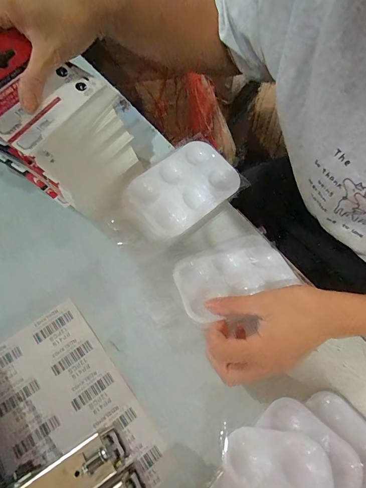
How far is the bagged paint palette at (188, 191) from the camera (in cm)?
35.8
